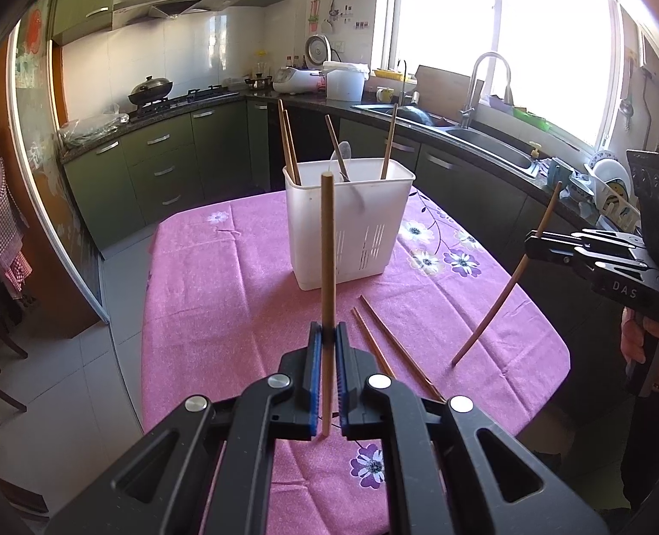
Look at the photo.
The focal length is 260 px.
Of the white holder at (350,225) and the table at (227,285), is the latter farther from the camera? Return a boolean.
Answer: true
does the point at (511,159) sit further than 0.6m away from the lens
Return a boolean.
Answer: true
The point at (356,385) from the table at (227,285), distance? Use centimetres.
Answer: About 31.5cm apart.
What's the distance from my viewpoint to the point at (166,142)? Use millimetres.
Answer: Somewhere near 1262mm.
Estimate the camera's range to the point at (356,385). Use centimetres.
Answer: Roughly 8.1cm from the viewpoint.
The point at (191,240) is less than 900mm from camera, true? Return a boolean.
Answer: true
